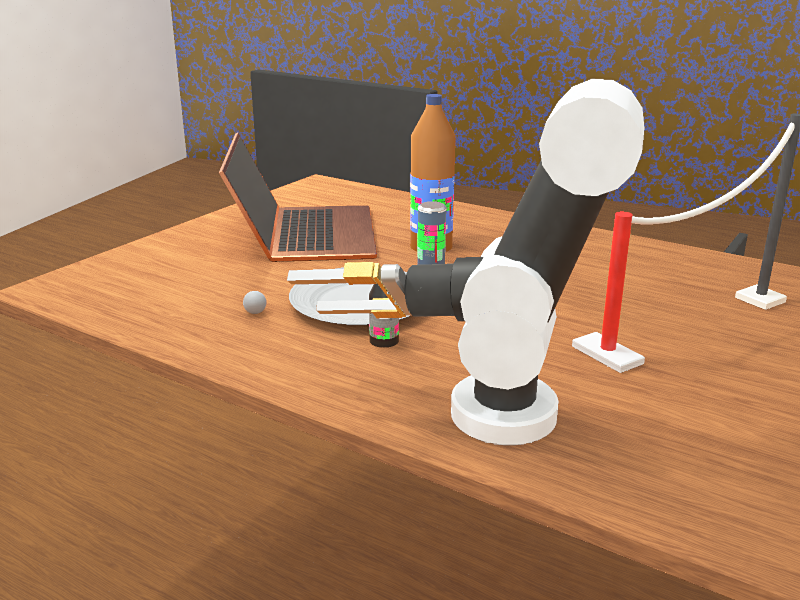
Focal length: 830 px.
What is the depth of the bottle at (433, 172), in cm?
164.0
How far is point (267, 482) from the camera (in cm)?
227.6
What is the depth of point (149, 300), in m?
1.479
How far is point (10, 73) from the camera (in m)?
3.980
